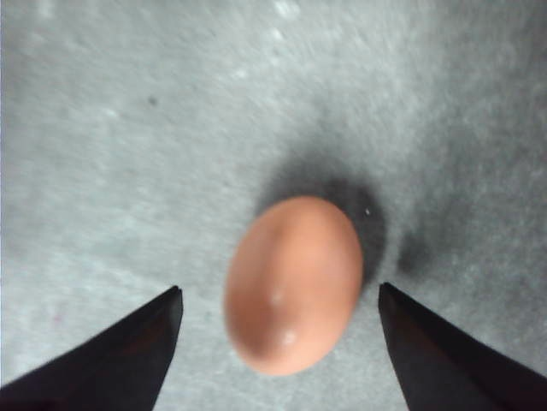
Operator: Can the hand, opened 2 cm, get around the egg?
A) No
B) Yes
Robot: A)
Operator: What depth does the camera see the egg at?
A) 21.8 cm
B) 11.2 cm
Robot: B)
